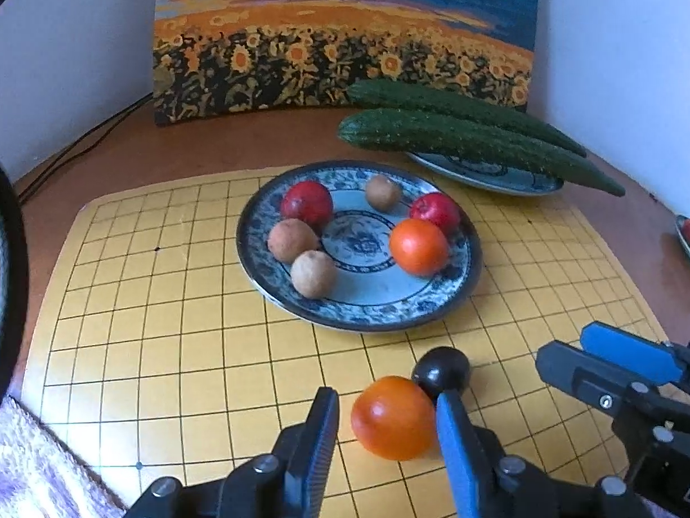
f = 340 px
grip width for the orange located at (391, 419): 32 millimeters.
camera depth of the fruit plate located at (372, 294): 187 millimeters.
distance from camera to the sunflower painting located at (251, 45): 269 millimeters.
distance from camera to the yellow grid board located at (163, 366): 144 millimeters.
